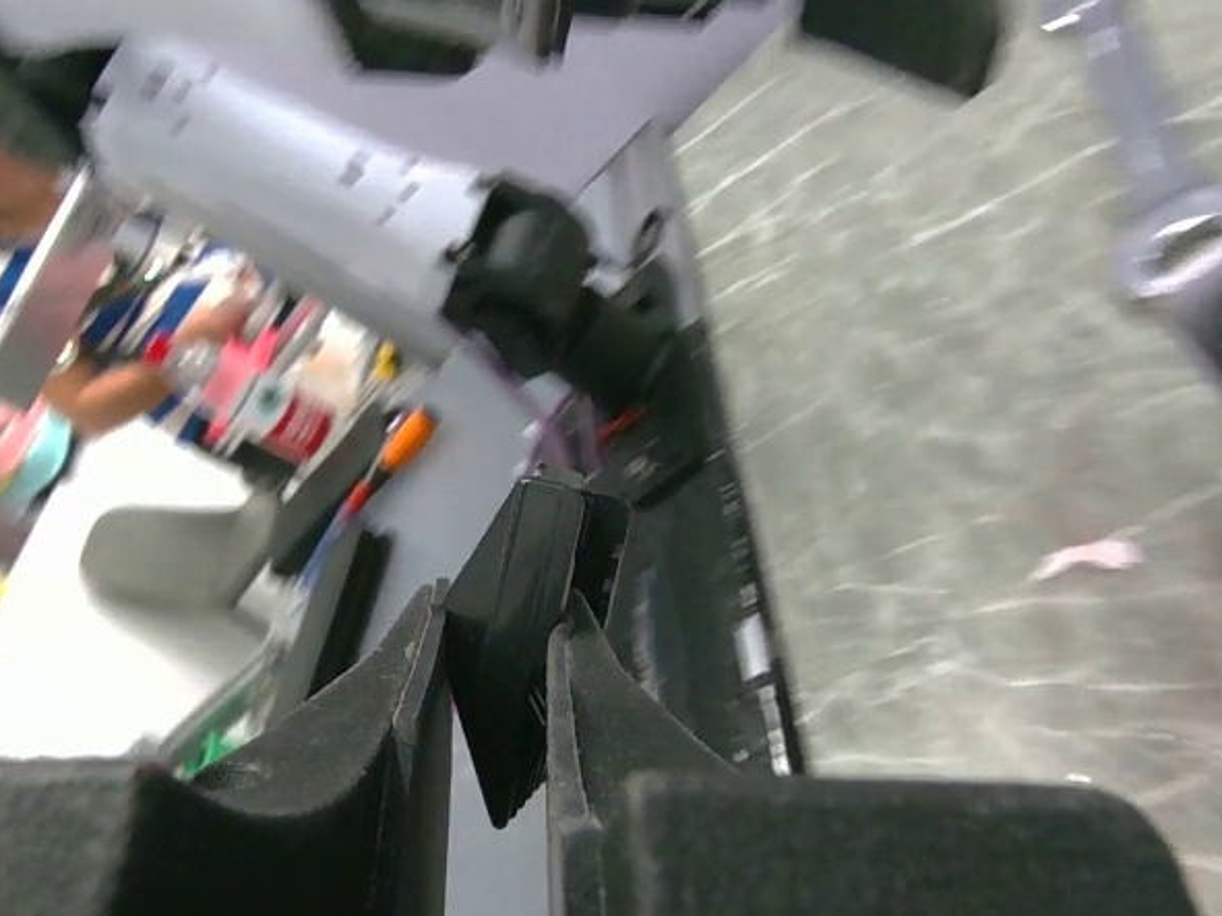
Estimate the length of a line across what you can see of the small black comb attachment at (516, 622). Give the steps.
True size ≈ 4.0 cm
Endpoints: (471, 754), (566, 482)
Apparent size = √((566 − 471)² + (754 − 482)²) = 288 px
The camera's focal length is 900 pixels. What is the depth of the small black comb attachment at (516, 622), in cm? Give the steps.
Distance from the camera = focal length × true size ÷ apparent size = 900 × 4.0 ÷ 288 = 12.5 cm
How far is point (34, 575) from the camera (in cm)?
262.8
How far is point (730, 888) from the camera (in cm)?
3.0
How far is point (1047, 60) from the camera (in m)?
0.418
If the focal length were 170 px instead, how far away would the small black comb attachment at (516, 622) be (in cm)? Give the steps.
Distance from the camera = focal length × true size ÷ apparent size = 170 × 4.0 ÷ 288 = 2.4 cm
